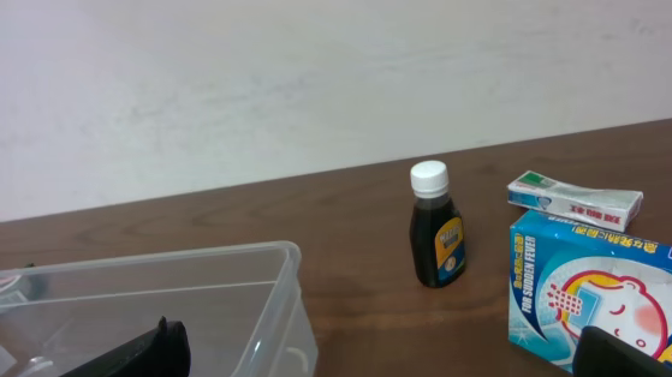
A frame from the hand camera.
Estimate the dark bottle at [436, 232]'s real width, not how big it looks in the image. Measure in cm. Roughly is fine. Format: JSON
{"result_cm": 4}
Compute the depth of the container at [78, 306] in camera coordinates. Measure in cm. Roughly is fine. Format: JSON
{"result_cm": 33}
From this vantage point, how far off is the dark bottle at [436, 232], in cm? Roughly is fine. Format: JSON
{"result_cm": 33}
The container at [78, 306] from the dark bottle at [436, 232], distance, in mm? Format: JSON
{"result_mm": 312}
